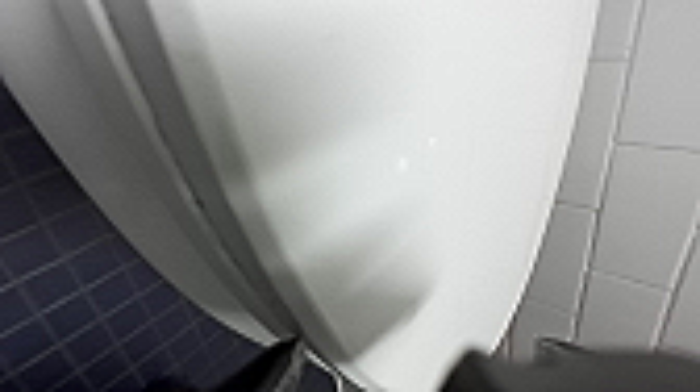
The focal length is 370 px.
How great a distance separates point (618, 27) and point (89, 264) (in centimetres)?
66.0

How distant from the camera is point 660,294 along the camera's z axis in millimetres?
420

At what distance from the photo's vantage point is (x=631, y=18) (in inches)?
13.29

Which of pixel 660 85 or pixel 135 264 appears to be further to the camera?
pixel 135 264

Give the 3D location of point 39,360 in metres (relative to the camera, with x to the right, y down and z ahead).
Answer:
(-0.385, 0.195, 0.470)

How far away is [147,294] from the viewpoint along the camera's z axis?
1.849ft

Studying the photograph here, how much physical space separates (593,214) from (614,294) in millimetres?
107

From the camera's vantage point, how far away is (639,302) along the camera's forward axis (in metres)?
0.437

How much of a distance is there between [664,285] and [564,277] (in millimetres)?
100

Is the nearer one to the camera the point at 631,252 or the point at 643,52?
the point at 643,52

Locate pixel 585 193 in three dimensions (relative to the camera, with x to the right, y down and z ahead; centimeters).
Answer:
(27.5, -1.4, 42.6)

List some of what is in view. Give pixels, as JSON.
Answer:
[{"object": "lid", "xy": [406, 177]}]

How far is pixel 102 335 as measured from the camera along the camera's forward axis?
1.716 ft

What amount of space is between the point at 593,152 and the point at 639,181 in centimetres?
5.2

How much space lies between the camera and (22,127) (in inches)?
16.65

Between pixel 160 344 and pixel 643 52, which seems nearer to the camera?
pixel 643 52

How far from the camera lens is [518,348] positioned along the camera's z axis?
575 mm

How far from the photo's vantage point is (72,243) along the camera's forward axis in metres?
0.478
